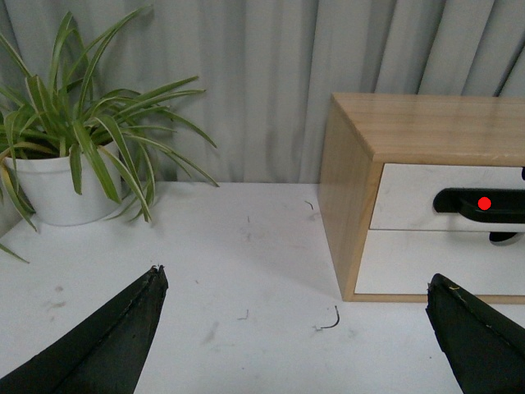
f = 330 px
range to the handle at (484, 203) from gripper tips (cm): 31.5
